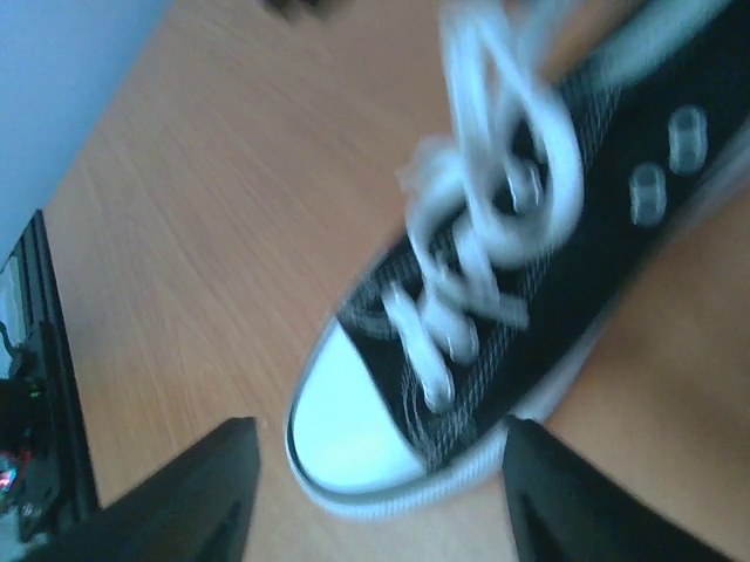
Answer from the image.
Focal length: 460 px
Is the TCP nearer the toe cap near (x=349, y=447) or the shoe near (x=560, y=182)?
toe cap
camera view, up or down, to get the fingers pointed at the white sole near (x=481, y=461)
down
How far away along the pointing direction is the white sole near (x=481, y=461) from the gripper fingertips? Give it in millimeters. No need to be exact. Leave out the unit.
33
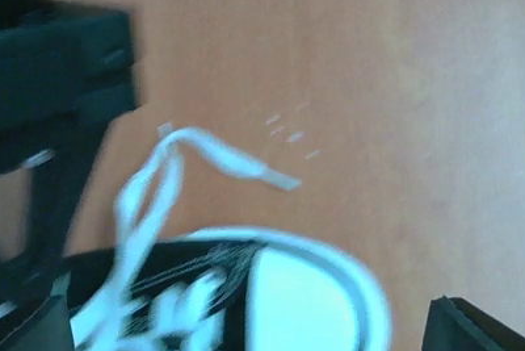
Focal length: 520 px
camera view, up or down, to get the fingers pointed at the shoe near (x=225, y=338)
down
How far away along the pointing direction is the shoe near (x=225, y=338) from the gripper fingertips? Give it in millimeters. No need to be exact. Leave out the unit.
85
